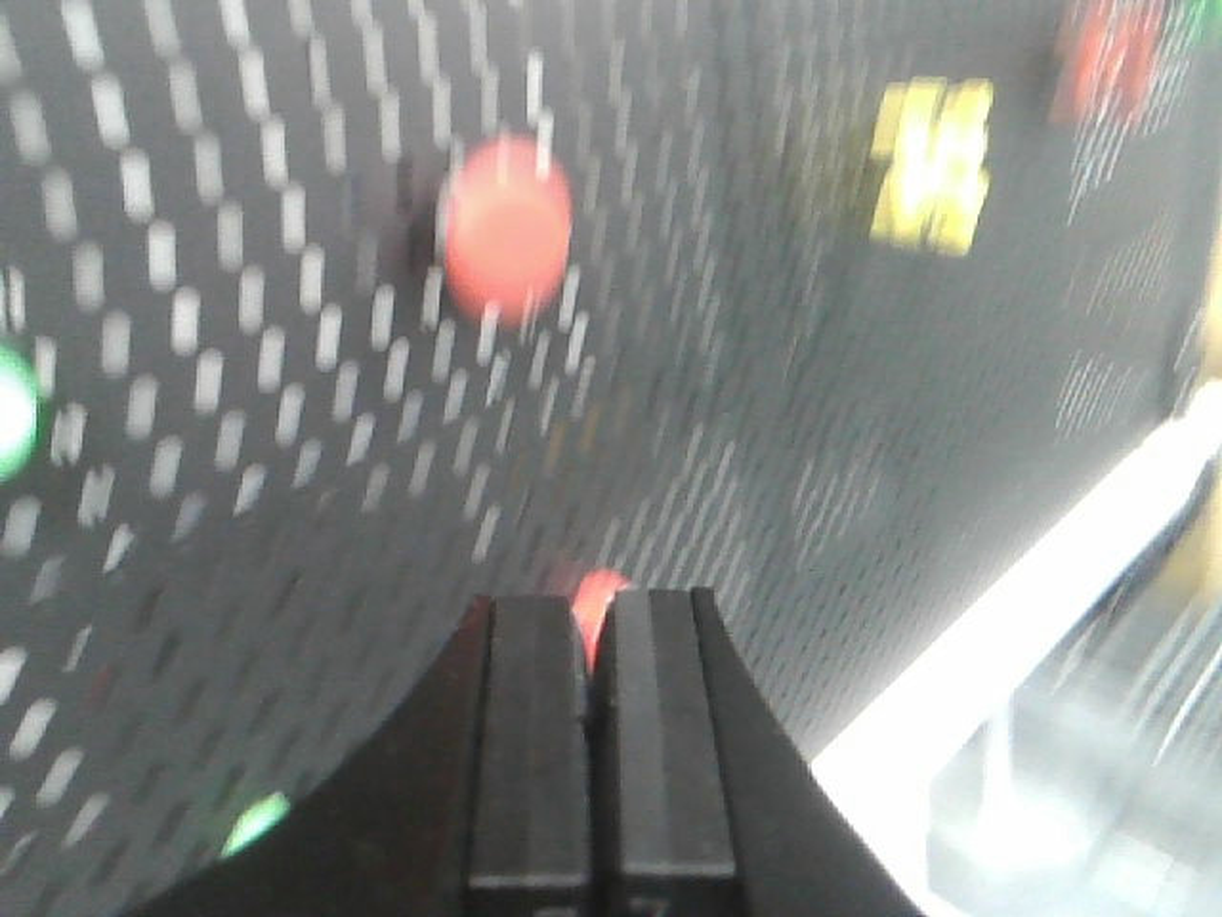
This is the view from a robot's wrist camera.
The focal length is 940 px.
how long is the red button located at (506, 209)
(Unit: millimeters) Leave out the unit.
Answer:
54
